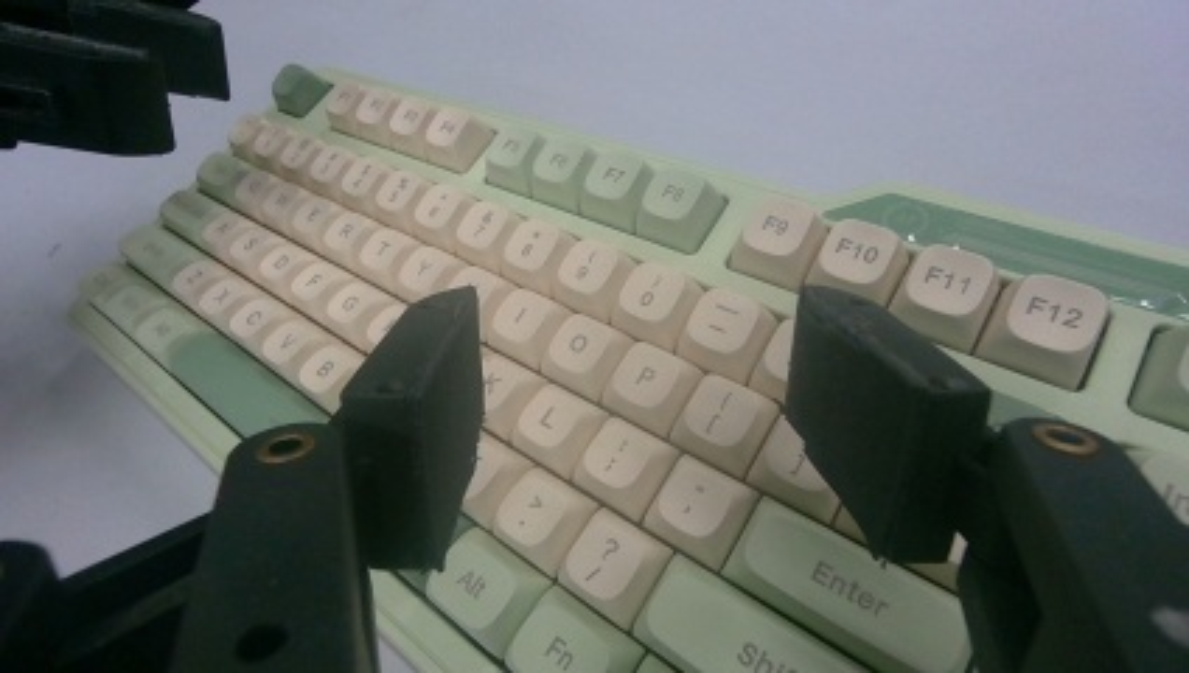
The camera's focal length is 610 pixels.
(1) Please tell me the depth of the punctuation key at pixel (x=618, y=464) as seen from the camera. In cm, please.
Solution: It's about 12.9 centimeters away.
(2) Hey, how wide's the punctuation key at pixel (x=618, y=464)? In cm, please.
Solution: It measures about 1.8 centimeters.
